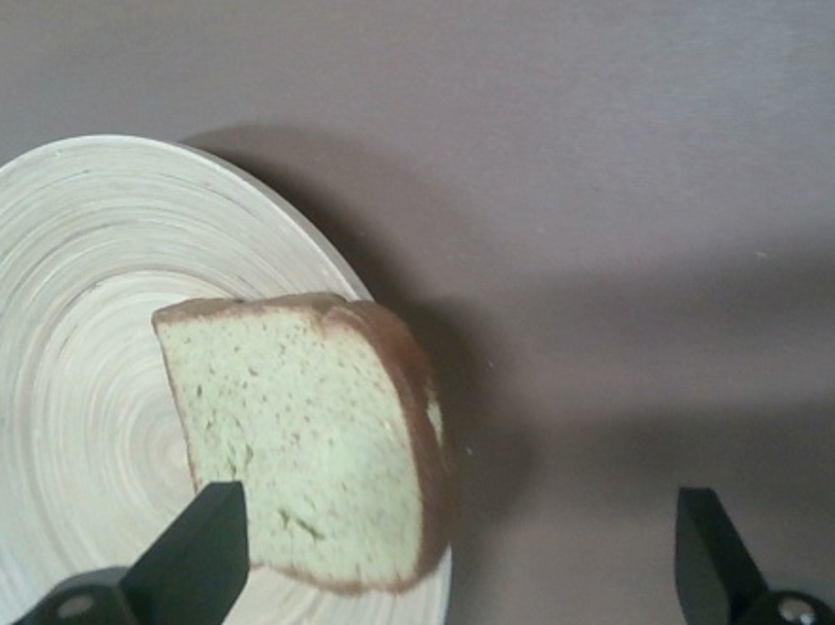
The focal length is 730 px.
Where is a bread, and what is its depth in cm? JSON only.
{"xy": [306, 437], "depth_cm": 27.1}
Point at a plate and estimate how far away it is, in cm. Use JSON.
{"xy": [40, 354], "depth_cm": 36.0}
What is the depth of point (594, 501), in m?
0.284
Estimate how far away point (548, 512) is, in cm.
29.1
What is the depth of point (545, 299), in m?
0.284
